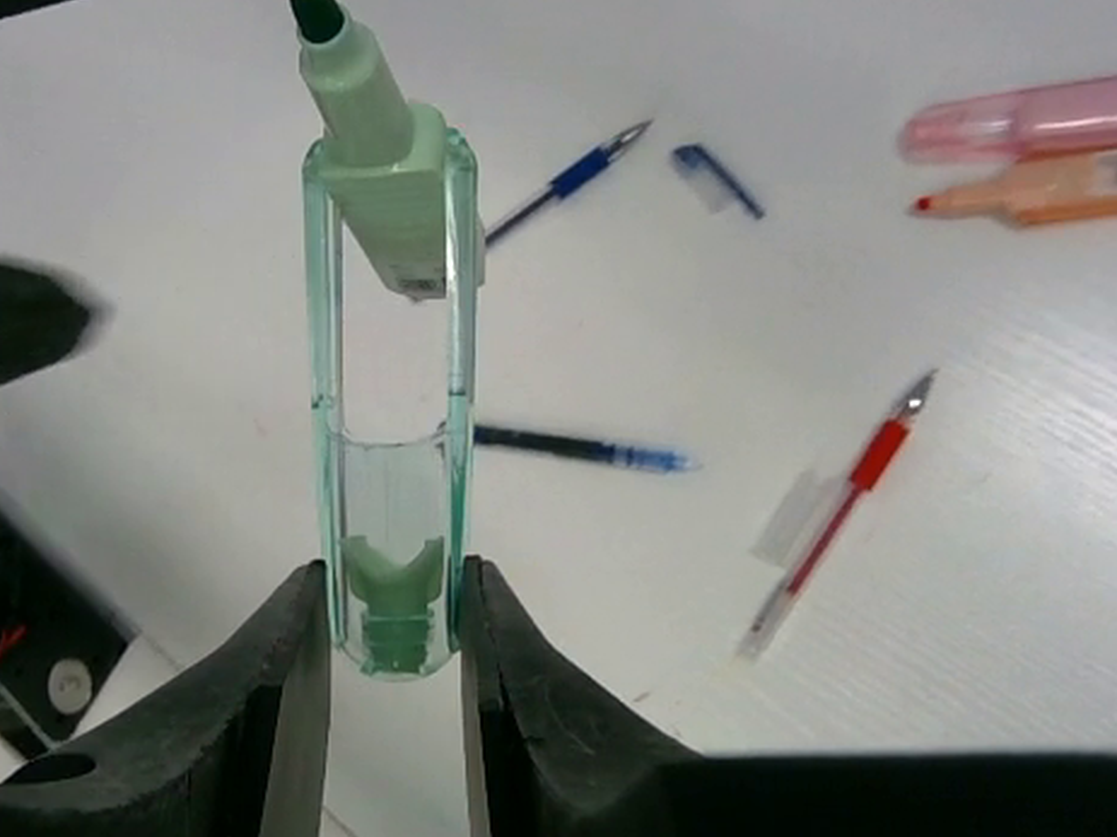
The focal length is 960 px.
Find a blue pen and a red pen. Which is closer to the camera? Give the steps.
Blue pen: at (601, 155), depth ≈ 43.6 cm
Red pen: at (891, 432), depth ≈ 37.2 cm
Compare the depths: 37.2 < 43.6
Closer: red pen
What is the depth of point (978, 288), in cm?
37.2
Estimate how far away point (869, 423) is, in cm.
38.1
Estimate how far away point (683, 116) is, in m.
0.428
